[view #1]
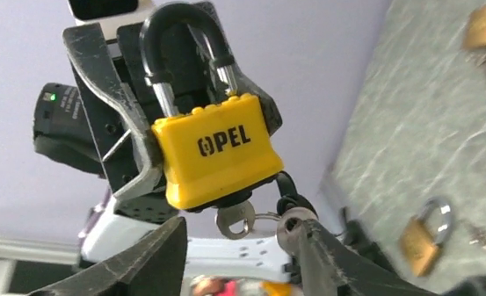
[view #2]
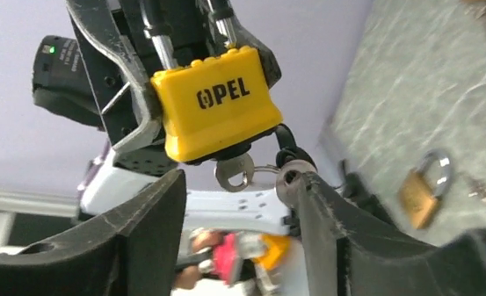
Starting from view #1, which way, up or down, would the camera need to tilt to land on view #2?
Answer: down
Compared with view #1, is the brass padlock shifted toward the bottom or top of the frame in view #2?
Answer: top
